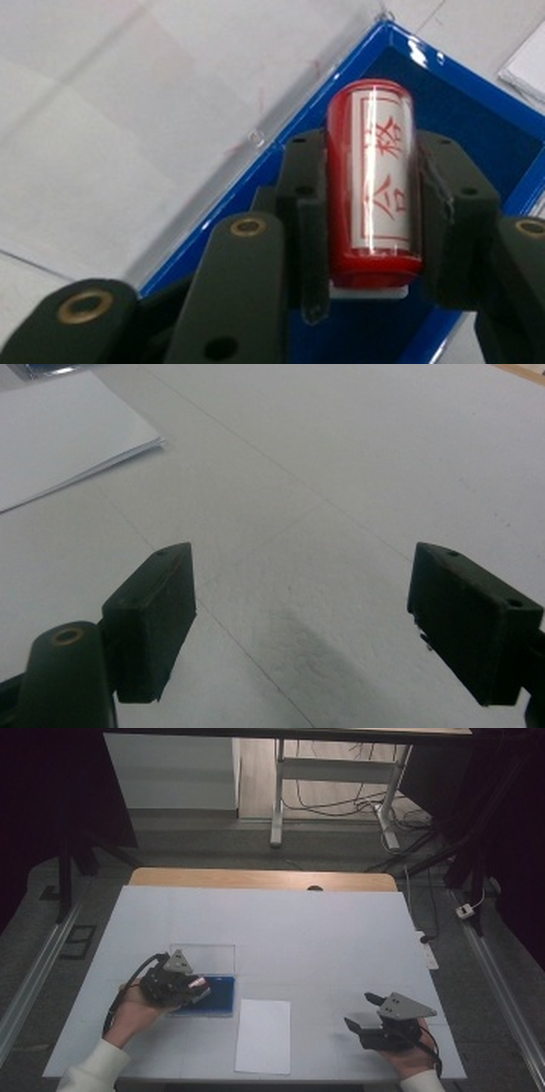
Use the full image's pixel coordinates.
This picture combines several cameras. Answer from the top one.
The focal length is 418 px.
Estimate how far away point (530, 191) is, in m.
0.136
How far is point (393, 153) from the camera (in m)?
0.100
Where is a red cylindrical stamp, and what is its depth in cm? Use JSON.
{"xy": [374, 182], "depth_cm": 9.7}
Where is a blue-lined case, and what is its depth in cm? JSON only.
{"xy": [468, 120], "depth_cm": 14.5}
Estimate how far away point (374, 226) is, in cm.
9.4
